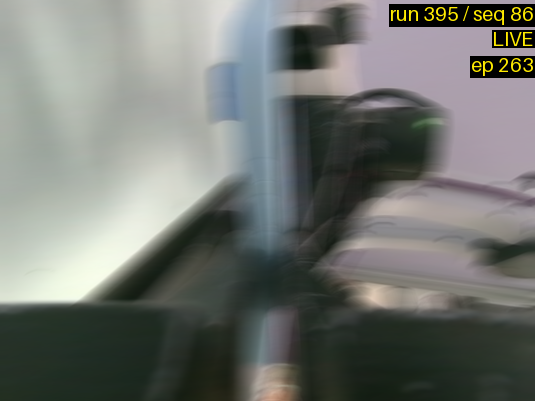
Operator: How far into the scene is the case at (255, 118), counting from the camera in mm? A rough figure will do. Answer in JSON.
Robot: {"estimate_mm": 99}
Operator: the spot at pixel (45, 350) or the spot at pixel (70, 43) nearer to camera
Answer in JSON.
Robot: {"estimate": "spot at pixel (45, 350)"}
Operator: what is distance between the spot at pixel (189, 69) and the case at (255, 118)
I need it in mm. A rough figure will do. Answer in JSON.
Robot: {"estimate_mm": 309}
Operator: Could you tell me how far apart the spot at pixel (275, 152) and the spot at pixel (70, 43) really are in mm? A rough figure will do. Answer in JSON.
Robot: {"estimate_mm": 193}
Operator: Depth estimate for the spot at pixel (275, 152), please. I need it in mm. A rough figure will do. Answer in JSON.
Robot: {"estimate_mm": 104}
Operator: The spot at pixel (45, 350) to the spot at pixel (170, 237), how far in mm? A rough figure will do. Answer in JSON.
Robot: {"estimate_mm": 352}
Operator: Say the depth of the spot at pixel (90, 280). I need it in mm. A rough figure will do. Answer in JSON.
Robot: {"estimate_mm": 263}
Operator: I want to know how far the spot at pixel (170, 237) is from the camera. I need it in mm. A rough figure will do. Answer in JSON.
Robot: {"estimate_mm": 374}
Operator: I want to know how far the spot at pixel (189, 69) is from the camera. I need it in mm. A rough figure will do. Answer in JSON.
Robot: {"estimate_mm": 376}
